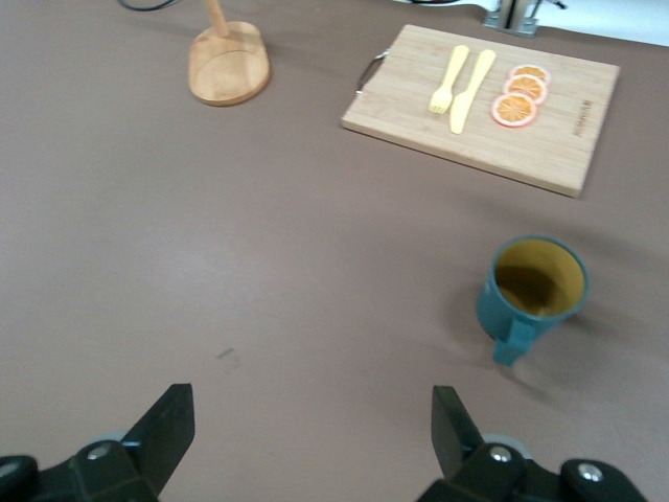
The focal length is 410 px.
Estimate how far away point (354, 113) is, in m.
0.593
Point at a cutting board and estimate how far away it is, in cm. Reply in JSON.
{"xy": [547, 154], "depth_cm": 51.8}
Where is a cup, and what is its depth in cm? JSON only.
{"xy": [535, 287], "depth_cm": 43.1}
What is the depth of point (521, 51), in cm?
61.2
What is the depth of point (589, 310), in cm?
43.6
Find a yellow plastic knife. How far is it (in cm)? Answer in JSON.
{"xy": [463, 101], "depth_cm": 57.1}
